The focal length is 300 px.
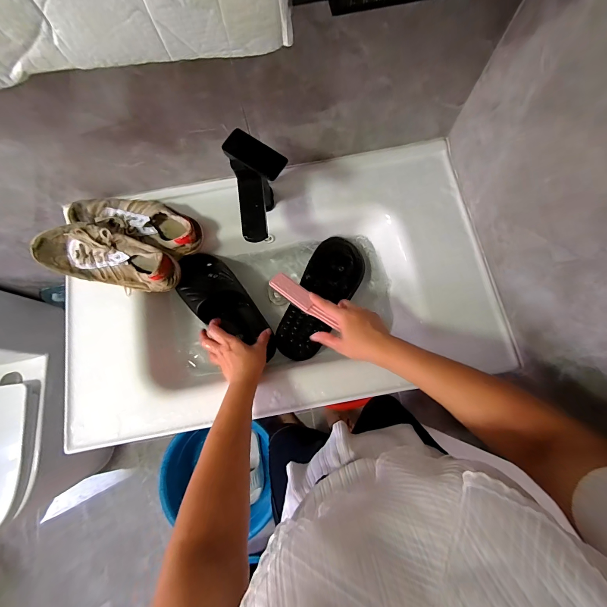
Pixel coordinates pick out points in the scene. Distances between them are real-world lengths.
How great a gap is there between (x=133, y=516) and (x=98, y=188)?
1.372m

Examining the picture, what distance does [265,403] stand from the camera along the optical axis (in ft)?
1.729

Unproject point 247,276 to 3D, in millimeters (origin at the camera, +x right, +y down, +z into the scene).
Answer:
(-127, -62, 678)

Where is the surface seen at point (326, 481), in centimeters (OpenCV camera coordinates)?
(2.8, 21.1, 35.6)

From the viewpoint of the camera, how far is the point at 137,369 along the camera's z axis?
1.825 ft

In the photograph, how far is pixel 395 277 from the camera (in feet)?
2.024

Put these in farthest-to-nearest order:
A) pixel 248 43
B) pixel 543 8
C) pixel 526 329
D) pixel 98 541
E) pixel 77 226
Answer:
pixel 98 541, pixel 77 226, pixel 526 329, pixel 543 8, pixel 248 43

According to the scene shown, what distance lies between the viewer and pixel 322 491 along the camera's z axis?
1.128ft

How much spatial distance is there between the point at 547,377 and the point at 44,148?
2.863ft

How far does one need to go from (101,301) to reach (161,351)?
0.147 metres

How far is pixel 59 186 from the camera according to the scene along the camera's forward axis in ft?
1.856

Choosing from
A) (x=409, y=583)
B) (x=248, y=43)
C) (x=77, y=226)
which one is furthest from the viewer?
(x=77, y=226)

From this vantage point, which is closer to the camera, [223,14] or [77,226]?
[223,14]

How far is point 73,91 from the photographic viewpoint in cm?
40.9

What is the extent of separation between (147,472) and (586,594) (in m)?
1.515

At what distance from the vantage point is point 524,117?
0.431 metres

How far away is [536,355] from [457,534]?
15.27 inches

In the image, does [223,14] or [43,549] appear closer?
[223,14]

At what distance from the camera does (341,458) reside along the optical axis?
430 mm

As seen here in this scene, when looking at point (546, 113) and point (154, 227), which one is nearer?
point (546, 113)

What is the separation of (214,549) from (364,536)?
16.5 centimetres

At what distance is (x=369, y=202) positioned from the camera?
2.060ft

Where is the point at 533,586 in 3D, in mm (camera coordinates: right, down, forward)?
(136, 167, 177)
